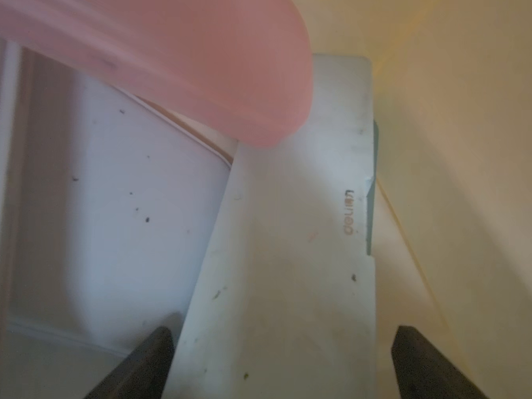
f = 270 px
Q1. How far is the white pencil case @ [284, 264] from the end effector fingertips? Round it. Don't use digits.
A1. One inch

